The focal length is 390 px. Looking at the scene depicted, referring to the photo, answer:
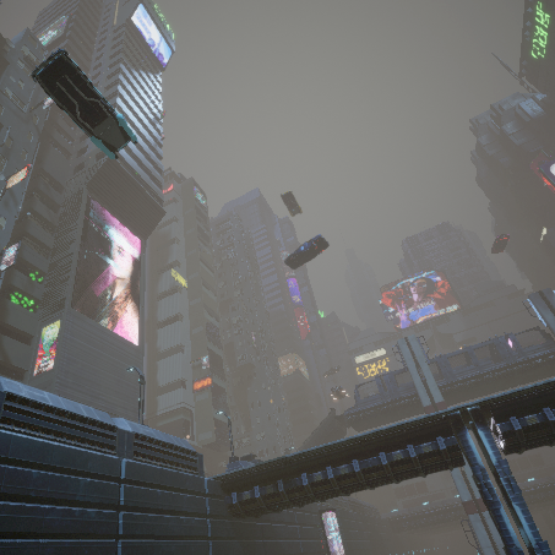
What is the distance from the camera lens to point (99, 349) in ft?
105

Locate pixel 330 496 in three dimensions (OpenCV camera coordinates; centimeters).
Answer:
(267, 1132, 1949)

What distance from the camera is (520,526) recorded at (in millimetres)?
16853

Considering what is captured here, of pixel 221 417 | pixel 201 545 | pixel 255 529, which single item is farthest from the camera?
pixel 221 417

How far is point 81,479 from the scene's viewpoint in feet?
41.4

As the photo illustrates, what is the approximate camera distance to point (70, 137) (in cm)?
4685

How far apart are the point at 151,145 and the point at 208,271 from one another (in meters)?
30.1

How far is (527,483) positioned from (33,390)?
261 ft

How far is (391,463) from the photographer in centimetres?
1805

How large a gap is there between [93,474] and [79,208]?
101 ft

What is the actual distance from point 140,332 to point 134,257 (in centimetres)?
1116

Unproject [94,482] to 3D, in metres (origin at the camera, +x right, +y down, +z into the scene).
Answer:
(-6.46, 7.24, 13.07)

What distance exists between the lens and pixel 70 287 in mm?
31562

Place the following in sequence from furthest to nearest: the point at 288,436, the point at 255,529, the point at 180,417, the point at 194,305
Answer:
the point at 288,436, the point at 194,305, the point at 180,417, the point at 255,529

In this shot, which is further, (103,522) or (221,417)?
(221,417)

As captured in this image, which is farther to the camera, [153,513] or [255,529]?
[255,529]

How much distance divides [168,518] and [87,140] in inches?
1702

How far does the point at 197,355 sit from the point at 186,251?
2369cm

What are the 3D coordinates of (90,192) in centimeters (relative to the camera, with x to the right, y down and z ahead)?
(-1927, -851, 4010)

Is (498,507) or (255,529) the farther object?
(255,529)

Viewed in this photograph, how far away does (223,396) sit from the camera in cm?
6188

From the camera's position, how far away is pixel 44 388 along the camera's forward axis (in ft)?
86.6

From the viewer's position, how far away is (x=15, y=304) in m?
29.6
